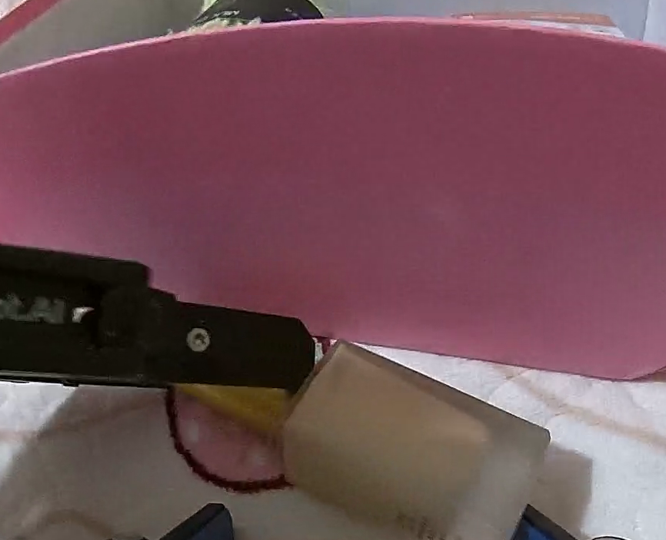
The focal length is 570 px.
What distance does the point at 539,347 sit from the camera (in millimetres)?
163

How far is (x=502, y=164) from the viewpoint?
0.122m

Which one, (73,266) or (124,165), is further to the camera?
(124,165)

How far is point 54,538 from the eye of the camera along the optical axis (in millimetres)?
147

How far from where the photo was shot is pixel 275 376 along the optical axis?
0.416 ft

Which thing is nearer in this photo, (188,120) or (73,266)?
(73,266)

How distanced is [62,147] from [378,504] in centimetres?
13.3

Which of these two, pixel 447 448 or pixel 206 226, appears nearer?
pixel 447 448

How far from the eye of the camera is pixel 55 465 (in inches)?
6.60

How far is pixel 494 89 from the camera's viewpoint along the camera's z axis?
0.110m

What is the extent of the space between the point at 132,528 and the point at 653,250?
160 millimetres

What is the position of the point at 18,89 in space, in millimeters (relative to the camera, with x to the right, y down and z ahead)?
(-88, -55, 139)

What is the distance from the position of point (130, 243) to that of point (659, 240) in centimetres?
15.5

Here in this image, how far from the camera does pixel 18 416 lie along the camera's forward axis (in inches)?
7.33

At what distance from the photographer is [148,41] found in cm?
12.2

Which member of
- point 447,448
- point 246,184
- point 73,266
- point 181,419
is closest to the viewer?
point 73,266

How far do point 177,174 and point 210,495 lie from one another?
0.091 m

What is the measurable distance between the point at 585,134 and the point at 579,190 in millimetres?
15

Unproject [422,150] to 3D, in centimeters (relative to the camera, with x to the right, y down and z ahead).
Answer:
(2.0, -2.7, 12.6)

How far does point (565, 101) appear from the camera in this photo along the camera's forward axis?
106 millimetres

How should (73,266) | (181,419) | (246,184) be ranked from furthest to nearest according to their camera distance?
(181,419) > (246,184) > (73,266)

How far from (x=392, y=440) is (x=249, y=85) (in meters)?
0.088

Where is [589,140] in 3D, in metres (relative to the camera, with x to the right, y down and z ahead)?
(0.052, -0.029, 0.110)
